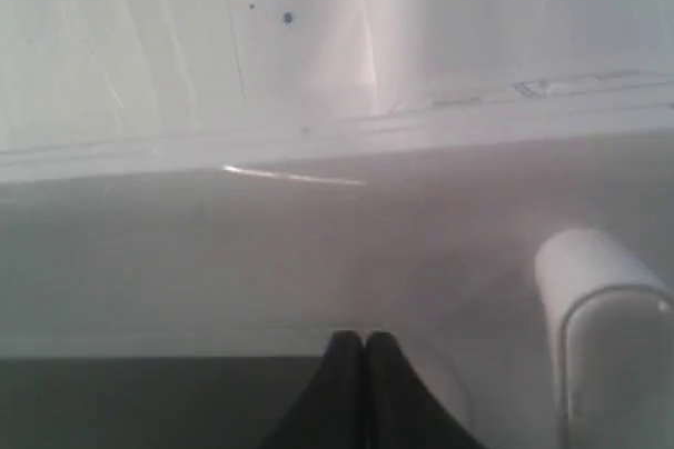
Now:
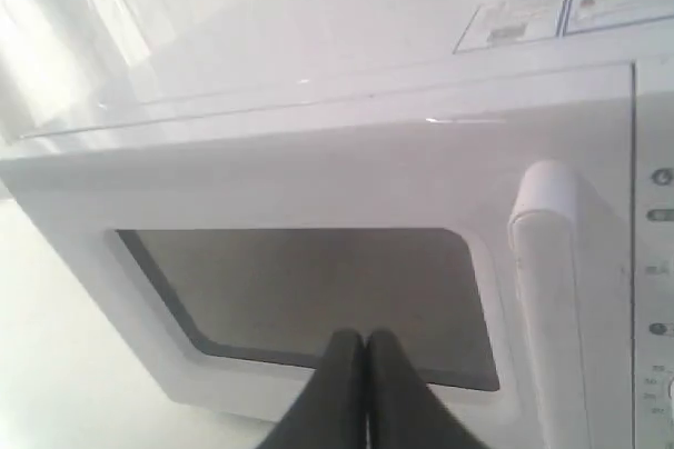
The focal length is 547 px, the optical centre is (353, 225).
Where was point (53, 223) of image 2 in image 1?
out of view
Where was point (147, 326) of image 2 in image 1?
out of view
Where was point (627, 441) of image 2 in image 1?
out of view
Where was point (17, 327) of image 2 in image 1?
out of view
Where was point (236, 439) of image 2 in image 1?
out of view
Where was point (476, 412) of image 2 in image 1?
out of view
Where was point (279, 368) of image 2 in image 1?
out of view
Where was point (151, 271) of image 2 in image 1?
out of view
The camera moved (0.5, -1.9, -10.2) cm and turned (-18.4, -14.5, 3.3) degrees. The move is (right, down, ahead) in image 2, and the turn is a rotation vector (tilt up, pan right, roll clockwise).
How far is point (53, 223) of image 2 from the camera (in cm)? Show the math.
In image 1: out of view, so can't triangulate
Depth ≈ 34.1 cm
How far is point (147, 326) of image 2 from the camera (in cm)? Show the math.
In image 1: out of view, so can't triangulate
Depth ≈ 39.7 cm
